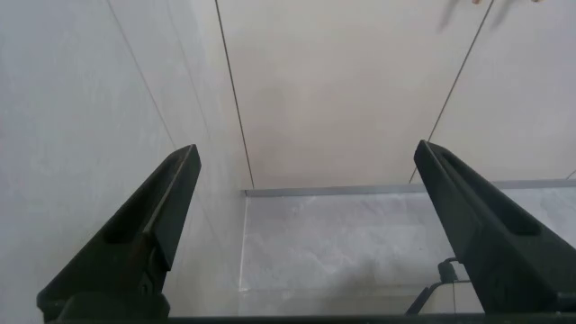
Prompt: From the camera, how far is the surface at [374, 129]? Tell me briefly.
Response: Looks like 58.1 cm.

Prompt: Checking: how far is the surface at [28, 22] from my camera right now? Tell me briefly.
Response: The depth is 13.7 cm.

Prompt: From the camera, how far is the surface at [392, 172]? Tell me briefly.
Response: Roughly 69.9 cm.

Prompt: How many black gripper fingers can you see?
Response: Two fingers

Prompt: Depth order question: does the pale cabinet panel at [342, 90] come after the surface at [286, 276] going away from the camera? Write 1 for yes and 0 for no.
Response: 0

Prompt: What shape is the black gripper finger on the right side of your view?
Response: It is an angular wedge that tapers towards its tip.

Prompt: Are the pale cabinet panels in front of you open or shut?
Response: The pale cabinet panels are shut.

